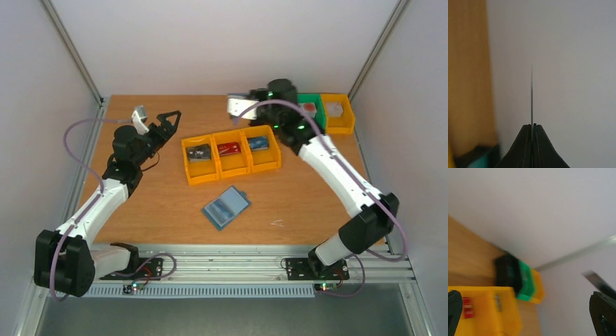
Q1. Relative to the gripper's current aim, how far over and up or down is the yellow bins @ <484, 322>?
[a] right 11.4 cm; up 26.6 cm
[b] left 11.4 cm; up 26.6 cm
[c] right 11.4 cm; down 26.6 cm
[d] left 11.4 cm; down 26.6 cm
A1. [d]

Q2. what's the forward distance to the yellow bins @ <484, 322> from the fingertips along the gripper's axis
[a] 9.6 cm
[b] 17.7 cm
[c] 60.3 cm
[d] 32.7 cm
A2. [b]

